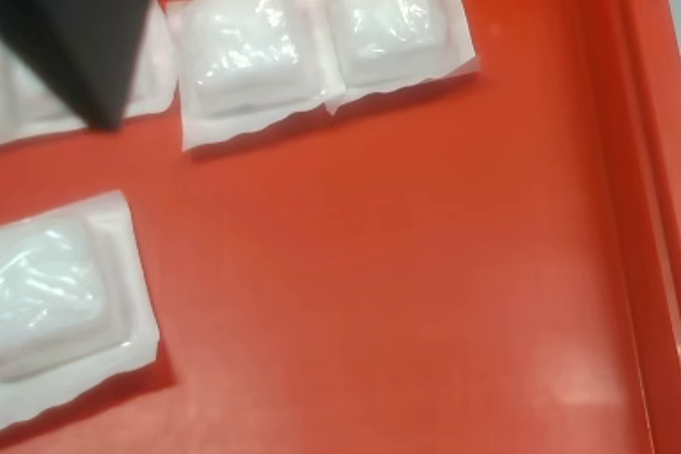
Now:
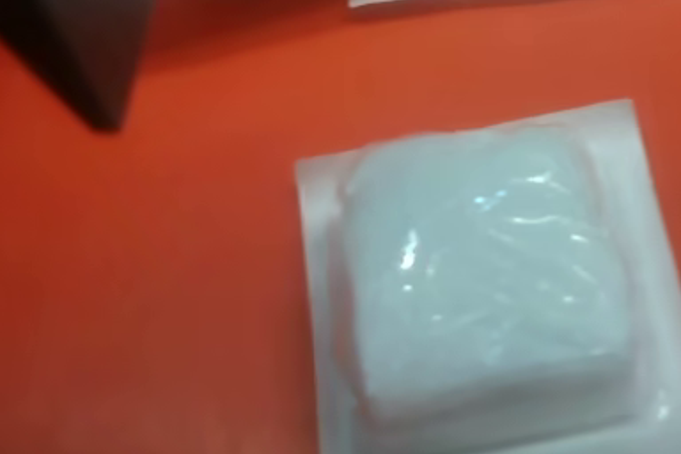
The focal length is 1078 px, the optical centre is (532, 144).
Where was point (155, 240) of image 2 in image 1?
out of view
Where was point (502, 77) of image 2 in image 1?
[58, 181]
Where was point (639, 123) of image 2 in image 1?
[127, 200]
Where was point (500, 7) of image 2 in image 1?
[56, 141]
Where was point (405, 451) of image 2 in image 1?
[7, 374]
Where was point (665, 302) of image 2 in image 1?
[136, 288]
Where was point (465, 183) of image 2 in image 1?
[21, 251]
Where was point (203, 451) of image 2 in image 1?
out of view
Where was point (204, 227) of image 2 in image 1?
out of view
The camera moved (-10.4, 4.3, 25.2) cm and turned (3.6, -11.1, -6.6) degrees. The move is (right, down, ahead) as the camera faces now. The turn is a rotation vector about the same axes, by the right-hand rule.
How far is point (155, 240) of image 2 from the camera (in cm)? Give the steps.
Same point in image 1: out of view, so can't triangulate
Estimated depth ≈ 21.9 cm
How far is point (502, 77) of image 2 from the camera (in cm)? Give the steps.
Same point in image 1: (58, 181)
Lens distortion: small
Corrected for the turn = (58, 181) rotated by (-3.6, 11.1, 6.6) degrees = (284, 205)
Shift in x = 284 - 502 = -218 px
Pixels from centre = 284 - 532 = -248 px
Depth = (focal length × move right - pixels from centre × move ahead) / shift = (1078 × (-10.4) - (-248) × 25.2) / (-218) = (-11211.2 - (-6249.6)) / (-218) = -4961.6 / (-218) = 22.8 cm
